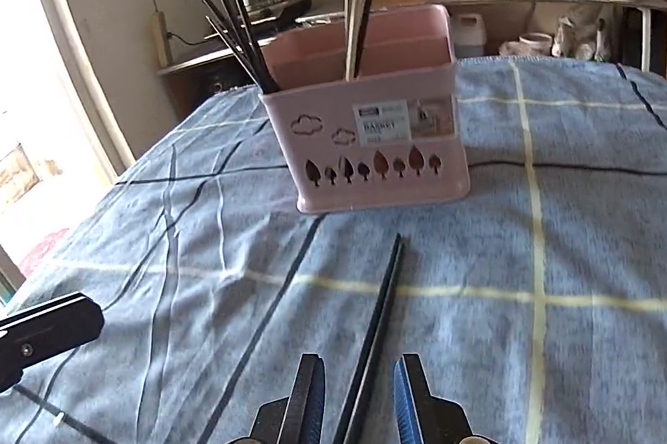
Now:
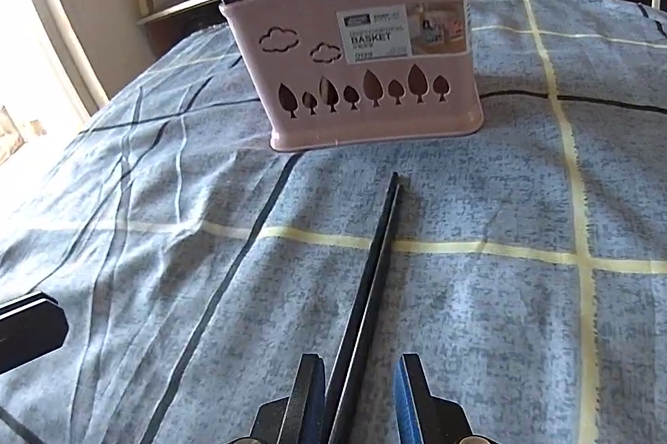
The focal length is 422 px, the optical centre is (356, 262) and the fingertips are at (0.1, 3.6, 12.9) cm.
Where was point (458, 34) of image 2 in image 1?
[448, 122]
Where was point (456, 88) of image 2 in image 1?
[447, 164]
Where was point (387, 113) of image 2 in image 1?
[392, 184]
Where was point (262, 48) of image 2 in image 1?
[293, 131]
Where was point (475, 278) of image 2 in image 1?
[455, 313]
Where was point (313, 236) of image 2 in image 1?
[335, 283]
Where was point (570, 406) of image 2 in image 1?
[522, 400]
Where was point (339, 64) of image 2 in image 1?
[355, 146]
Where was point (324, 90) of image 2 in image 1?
[342, 165]
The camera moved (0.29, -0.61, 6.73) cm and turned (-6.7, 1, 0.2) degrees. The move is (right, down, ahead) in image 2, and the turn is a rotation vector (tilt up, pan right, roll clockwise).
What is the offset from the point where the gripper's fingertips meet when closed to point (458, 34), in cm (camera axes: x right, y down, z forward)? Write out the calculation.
In image 1: (448, 122)
Lens distortion: too large to triangulate
Depth ≈ 20.7 cm
Right of the camera ≈ 5.8 cm
Down from the camera ≈ -12.8 cm
From the fingertips = (right, down, depth) - fingertips = (5.8, -12.8, 20.7) - (0.1, 3.6, 12.9) = (5.7, -16.4, 7.8) cm
Would the fingertips close on that exact spot? no
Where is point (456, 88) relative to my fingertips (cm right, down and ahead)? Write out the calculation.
In image 1: (447, 164)
Lens distortion: too large to triangulate
Depth ≈ 23.4 cm
Right of the camera ≈ 6.1 cm
Down from the camera ≈ -10.5 cm
From the fingertips = (right, down, depth) - fingertips = (6.1, -10.5, 23.4) - (0.1, 3.6, 12.9) = (6.0, -14.1, 10.5) cm
Would the fingertips close on that exact spot? no
